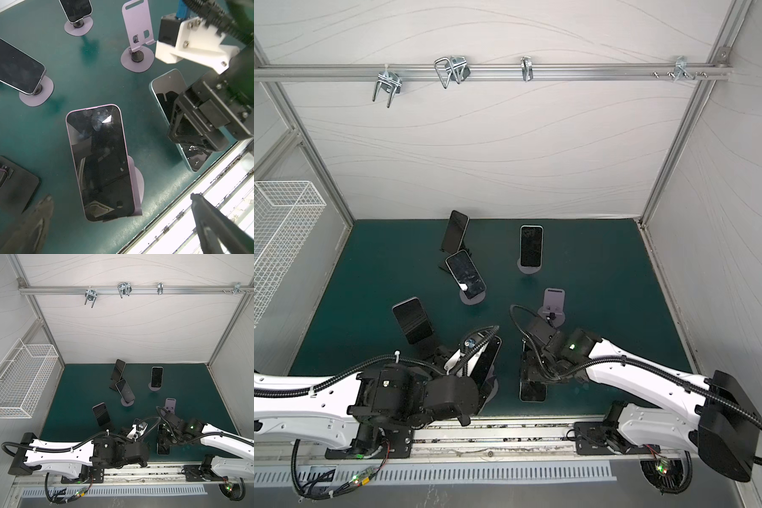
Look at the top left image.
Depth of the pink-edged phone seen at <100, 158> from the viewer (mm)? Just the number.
185

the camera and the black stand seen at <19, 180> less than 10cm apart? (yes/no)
no

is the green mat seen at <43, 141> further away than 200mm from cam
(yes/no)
yes

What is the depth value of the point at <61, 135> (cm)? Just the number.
30.6

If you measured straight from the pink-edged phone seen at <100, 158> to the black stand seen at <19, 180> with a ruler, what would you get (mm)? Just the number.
204

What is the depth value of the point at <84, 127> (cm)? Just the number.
17.8

